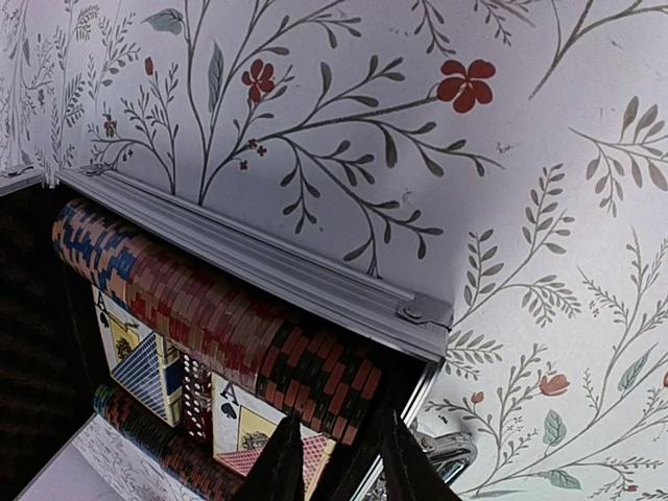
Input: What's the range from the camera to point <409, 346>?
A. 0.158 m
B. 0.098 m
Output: B. 0.098 m
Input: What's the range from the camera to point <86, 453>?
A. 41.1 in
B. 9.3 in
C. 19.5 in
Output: C. 19.5 in
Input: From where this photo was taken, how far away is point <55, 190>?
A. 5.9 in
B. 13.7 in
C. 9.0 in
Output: A. 5.9 in
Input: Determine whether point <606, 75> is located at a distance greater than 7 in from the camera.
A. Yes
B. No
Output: B. No
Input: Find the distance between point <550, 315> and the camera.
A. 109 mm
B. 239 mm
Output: A. 109 mm
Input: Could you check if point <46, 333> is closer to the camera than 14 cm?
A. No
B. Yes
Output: A. No
